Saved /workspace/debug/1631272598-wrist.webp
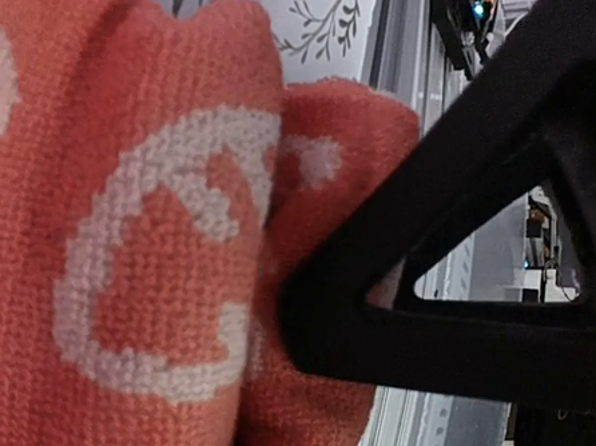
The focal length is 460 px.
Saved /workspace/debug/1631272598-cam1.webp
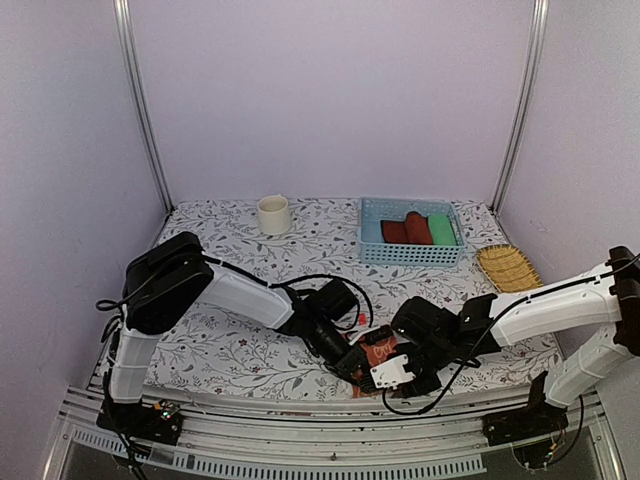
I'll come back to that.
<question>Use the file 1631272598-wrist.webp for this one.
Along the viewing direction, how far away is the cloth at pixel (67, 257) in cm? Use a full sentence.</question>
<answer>From where the picture was taken, the cloth at pixel (67, 257) is about 4.7 cm away.</answer>
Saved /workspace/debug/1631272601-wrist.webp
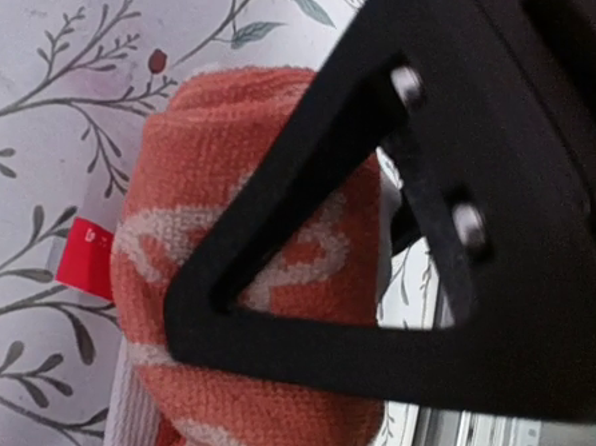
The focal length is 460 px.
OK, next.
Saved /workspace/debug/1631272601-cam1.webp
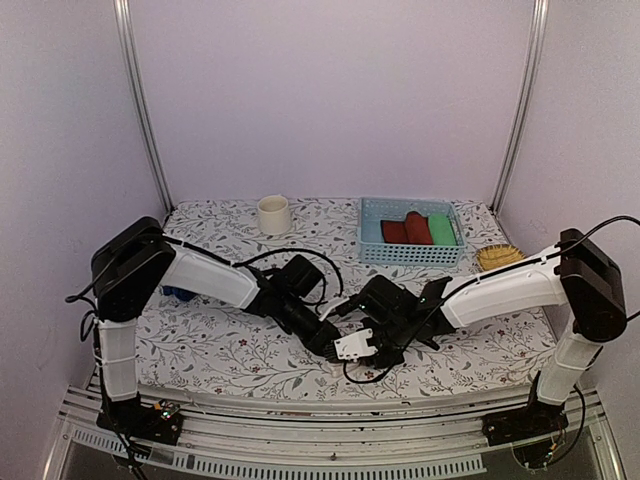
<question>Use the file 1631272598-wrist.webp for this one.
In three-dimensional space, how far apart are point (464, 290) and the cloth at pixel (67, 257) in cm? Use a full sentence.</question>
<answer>Point (464, 290) and the cloth at pixel (67, 257) sit about 25.2 cm from each other.</answer>
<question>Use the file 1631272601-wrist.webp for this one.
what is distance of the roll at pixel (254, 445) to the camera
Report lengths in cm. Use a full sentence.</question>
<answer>In camera coordinates, the roll at pixel (254, 445) has a depth of 7.0 cm.</answer>
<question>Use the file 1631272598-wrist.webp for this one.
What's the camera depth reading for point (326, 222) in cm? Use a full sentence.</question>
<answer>Relative to the camera, point (326, 222) sits at a depth of 7.4 cm.</answer>
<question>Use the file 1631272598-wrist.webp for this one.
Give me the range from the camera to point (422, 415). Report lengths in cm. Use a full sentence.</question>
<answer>The depth of point (422, 415) is 20.5 cm.</answer>
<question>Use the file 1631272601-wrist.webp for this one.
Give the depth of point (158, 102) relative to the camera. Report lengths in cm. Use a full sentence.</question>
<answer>The depth of point (158, 102) is 11.6 cm.</answer>
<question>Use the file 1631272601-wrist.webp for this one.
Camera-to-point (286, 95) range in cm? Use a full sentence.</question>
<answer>From the lens, point (286, 95) is about 8.6 cm away.</answer>
